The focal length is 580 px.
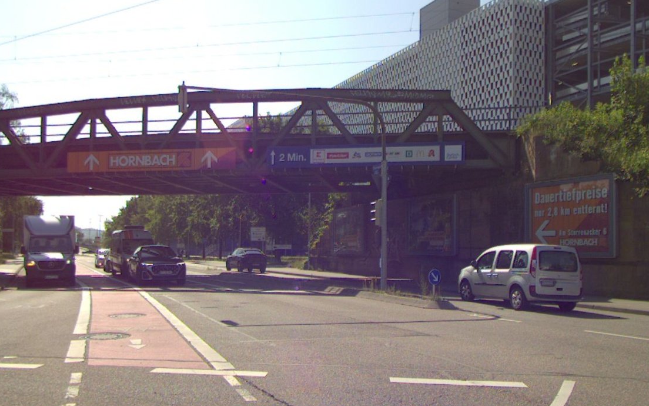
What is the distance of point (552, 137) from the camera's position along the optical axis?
2348 centimetres

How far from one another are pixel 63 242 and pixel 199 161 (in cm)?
721

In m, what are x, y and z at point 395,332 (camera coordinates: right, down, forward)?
(1.25, 2.23, 10.40)

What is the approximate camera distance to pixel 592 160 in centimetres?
2172

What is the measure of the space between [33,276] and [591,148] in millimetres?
22447

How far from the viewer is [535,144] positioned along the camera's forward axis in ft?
78.8

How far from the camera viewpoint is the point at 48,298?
16.0 m

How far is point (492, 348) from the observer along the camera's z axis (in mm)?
8986

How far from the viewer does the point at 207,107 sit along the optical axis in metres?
28.5

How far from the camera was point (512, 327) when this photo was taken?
1147 centimetres

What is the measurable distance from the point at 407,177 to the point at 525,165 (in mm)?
7518

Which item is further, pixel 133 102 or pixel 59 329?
pixel 133 102

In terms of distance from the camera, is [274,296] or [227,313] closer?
[227,313]

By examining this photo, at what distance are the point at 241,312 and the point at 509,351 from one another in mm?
6607

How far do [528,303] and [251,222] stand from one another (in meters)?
51.7

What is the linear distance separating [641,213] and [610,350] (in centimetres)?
1268

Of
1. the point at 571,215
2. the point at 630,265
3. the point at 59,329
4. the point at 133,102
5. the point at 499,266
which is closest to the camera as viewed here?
the point at 59,329

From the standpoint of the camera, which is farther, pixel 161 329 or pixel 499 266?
pixel 499 266

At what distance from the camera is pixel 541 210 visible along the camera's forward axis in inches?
915

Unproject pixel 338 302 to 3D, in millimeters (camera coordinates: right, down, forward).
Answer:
(384, 2657, 16100)

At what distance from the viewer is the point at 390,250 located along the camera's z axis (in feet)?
108

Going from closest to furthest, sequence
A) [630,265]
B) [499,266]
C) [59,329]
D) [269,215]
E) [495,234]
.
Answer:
[59,329] → [499,266] → [630,265] → [495,234] → [269,215]

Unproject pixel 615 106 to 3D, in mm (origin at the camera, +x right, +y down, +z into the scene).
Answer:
(11724, -3715, 24683)
